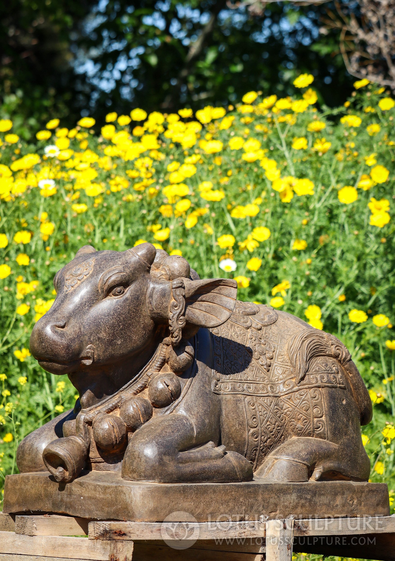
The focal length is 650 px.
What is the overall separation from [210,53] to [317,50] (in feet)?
4.94

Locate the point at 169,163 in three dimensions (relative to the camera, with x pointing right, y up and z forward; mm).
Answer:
(-253, 1051, 5824)

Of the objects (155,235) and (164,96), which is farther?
(164,96)

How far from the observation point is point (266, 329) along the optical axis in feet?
8.94

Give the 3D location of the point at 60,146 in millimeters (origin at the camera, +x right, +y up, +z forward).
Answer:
(-1104, 1083, 5250)

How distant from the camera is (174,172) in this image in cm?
465

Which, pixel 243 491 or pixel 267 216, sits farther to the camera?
pixel 267 216

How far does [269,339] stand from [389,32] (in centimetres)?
578

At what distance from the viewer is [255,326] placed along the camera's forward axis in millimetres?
2709

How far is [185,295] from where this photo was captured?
2.40 meters

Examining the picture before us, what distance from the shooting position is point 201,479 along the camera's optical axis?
2.23m

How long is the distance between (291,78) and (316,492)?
7.50 meters

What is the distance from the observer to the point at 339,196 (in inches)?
174

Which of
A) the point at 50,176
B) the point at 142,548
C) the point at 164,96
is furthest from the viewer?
the point at 164,96

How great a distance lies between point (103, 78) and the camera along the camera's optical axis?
31.7 ft

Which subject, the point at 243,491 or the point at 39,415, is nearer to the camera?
the point at 243,491

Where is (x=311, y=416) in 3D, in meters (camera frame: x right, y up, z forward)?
(0.45, -0.54, 2.56)

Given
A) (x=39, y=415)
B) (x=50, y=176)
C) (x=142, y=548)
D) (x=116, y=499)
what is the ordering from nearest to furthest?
(x=116, y=499), (x=142, y=548), (x=39, y=415), (x=50, y=176)

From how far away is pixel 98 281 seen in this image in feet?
7.82

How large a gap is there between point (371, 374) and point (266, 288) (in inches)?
35.7

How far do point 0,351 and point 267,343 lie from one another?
6.99 feet

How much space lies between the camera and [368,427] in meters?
4.18

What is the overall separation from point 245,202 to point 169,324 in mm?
3046
